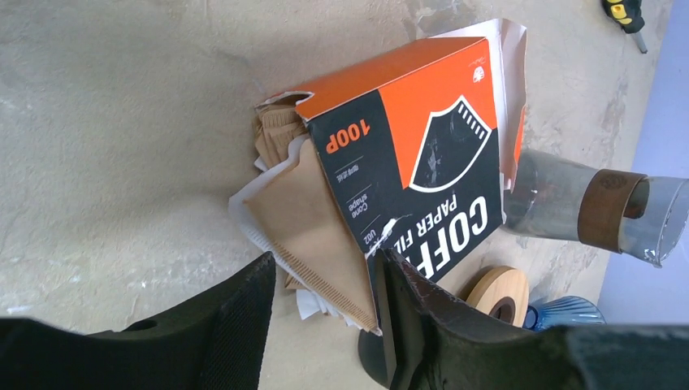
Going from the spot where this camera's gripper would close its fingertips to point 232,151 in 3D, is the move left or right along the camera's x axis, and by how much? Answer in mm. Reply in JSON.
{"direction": "left", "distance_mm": 53}

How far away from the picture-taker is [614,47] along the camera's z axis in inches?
17.60

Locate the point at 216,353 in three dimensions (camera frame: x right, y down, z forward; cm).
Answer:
(-2.9, 3.3, 7.5)

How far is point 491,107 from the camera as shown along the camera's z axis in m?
0.217

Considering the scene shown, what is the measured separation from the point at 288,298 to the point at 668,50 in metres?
0.745

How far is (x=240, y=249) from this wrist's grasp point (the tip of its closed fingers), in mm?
70

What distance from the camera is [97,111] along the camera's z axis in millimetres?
143

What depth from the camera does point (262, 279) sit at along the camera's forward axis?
0.119 meters

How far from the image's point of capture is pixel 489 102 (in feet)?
0.704

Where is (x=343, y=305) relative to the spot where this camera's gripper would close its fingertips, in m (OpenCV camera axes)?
(0.004, 0.033, 0.038)

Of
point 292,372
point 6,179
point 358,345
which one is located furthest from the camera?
point 358,345

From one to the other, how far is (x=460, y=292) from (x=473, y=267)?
0.091 feet

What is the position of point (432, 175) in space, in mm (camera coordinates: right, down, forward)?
(47, -13, 198)

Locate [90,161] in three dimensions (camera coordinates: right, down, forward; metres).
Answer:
(-0.109, -0.015, 0.145)

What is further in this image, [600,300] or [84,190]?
[600,300]

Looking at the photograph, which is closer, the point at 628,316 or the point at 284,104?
the point at 284,104

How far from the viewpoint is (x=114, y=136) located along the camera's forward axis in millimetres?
148

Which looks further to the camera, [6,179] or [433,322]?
[6,179]

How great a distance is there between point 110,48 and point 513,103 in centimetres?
22.5

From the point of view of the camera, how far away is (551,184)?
0.313m

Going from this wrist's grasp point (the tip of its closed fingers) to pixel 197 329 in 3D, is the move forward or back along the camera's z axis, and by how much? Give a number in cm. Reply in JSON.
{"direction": "back", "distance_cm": 7.7}

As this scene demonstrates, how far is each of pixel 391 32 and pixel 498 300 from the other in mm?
269

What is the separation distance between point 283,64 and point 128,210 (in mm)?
105

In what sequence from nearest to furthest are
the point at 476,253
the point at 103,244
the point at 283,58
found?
1. the point at 103,244
2. the point at 283,58
3. the point at 476,253

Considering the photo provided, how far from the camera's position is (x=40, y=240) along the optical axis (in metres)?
0.140

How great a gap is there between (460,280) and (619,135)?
0.399m

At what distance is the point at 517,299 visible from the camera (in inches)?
14.59
